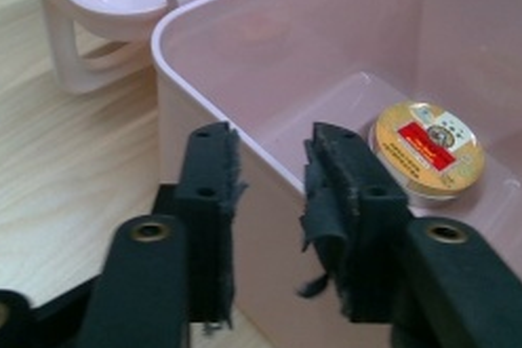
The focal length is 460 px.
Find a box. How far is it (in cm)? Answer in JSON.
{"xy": [422, 13], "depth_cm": 30.3}
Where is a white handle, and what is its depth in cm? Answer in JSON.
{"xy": [87, 72], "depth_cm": 28.0}
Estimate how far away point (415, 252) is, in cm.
6.9
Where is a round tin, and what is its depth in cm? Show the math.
Position in the image: (424, 144)
Edges: (396, 104), (460, 193)
Size in the image = sqrt((460 - 396)^2 + (193 - 104)^2) = 110 px
Real size ≈ 7.0 cm
Depth = focal length * real size / size in the image = 460 * 7.0 / 110 = 29.3 cm
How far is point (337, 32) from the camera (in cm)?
28.9
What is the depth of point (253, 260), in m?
0.186
